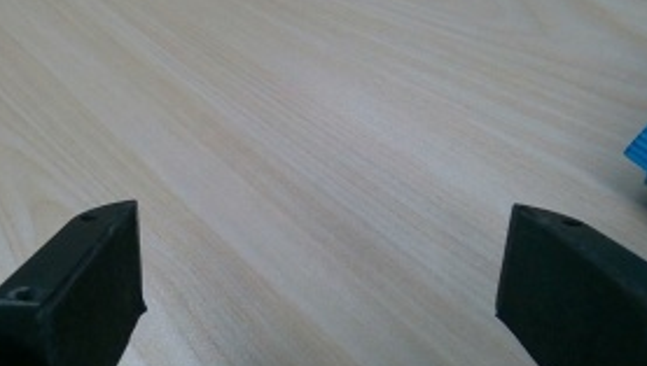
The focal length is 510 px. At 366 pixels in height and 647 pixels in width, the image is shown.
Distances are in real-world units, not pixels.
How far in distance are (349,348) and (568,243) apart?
0.06m

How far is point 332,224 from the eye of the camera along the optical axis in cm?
14.8

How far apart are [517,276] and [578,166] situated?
0.229ft

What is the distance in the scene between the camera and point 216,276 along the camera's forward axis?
143 mm

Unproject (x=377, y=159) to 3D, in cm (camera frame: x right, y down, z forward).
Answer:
(1.6, -0.7, 15.9)

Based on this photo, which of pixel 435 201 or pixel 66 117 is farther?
pixel 66 117

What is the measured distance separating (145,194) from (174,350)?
0.181 ft

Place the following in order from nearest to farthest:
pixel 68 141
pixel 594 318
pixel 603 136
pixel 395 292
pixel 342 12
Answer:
1. pixel 594 318
2. pixel 395 292
3. pixel 603 136
4. pixel 68 141
5. pixel 342 12

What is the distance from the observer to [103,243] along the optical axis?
0.08m

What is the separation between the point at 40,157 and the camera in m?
0.18

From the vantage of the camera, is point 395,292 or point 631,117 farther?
point 631,117

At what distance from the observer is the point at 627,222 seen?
5.45 inches

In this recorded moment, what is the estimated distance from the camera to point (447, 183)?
0.15 meters

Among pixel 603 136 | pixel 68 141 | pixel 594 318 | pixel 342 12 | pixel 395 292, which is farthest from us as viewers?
pixel 342 12

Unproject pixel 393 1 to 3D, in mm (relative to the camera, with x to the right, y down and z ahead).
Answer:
(27, -71, 202)

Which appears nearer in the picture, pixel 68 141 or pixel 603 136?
pixel 603 136

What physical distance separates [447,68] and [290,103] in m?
0.05

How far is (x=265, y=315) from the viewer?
134 mm

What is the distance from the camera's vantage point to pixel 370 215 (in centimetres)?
14.8

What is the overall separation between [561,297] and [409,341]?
2.04 inches

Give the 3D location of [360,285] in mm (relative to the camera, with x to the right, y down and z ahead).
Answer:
(10, 27, 136)

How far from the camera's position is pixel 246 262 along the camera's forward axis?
0.14m

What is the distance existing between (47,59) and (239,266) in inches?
5.60
